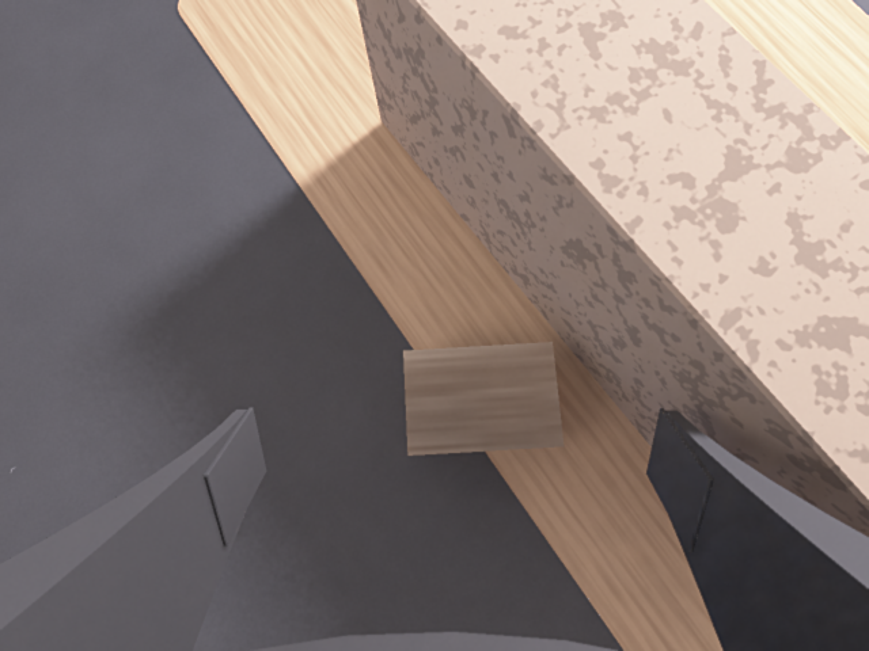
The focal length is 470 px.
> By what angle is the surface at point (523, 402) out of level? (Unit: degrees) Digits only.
0
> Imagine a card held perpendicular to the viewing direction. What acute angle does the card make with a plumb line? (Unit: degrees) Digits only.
78
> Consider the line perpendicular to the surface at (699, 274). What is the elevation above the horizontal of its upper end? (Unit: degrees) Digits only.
90
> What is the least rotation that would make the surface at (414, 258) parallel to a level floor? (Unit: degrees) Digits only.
0
